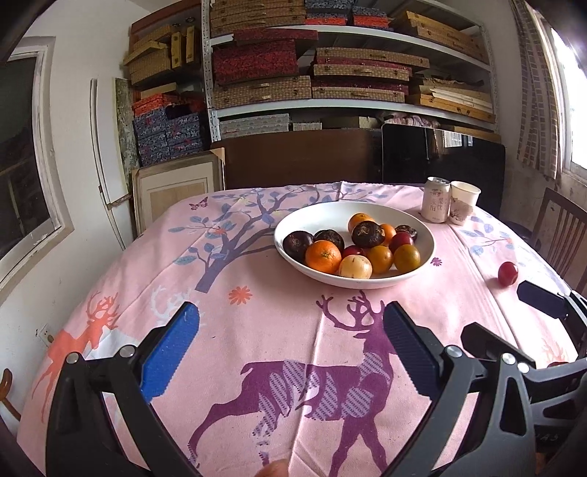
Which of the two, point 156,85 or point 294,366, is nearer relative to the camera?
point 294,366

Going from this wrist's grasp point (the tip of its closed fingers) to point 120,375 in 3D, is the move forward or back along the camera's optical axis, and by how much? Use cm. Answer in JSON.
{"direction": "back", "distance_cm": 8.2}

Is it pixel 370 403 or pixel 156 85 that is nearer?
pixel 370 403

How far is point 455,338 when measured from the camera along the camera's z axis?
185 millimetres

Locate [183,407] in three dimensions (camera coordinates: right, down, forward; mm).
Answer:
(-98, 152, 148)

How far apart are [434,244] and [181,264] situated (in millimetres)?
398

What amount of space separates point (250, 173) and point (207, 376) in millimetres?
1133

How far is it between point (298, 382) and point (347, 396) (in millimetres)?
46

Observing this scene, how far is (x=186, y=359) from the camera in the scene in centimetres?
19.6

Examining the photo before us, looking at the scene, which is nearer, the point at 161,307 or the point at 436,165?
the point at 161,307

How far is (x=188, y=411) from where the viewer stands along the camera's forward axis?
14.4 cm

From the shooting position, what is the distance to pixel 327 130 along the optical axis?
1.081 m

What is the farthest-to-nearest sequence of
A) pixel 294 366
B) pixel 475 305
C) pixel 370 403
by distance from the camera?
1. pixel 475 305
2. pixel 294 366
3. pixel 370 403

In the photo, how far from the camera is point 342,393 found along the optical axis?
16.1cm

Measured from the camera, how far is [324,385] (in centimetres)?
17.0

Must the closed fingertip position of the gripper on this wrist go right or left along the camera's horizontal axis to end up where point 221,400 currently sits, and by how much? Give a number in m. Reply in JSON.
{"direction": "left", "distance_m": 0.062}

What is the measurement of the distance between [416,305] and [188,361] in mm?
269

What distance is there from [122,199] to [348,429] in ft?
5.099

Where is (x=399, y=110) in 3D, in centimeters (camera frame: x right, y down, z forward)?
(61.8, -74.5, 101.9)

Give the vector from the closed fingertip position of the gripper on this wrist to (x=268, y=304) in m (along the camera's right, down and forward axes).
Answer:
(-0.027, 0.042, 0.134)

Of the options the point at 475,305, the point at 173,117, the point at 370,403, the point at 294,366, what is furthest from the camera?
the point at 173,117

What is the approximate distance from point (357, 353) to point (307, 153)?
43.41 inches

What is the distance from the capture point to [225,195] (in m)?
0.612

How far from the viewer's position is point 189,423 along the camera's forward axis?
0.439 feet

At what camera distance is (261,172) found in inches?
46.58

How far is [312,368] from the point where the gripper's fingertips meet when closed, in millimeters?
103

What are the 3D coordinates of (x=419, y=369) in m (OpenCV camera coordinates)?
(0.051, 0.051, 0.068)
